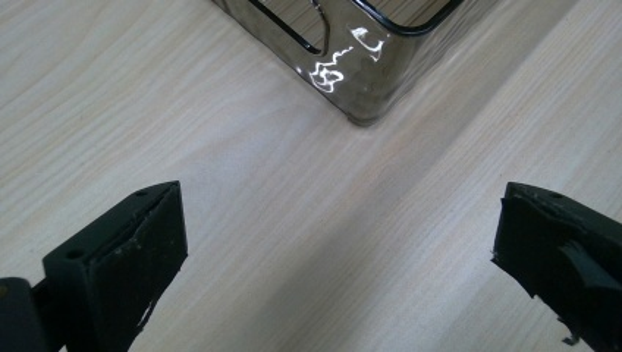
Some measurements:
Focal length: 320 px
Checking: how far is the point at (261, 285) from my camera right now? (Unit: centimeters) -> 15.2
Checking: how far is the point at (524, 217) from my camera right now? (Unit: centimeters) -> 8.0
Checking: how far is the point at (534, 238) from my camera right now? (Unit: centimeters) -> 7.7
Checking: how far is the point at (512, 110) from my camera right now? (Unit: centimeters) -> 17.9
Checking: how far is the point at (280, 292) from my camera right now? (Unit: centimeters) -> 15.2
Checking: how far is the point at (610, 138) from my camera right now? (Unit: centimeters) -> 17.5
